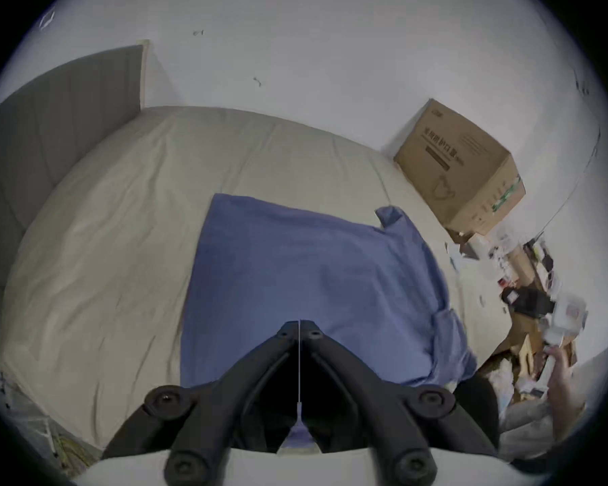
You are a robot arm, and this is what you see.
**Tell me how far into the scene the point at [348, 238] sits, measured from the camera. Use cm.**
42.7 cm

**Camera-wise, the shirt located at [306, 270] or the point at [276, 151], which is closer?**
the shirt located at [306, 270]

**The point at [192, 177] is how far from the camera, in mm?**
383 mm

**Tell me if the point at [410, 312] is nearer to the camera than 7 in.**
nope

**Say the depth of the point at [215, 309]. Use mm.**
243 mm

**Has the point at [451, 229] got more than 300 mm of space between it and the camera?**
yep

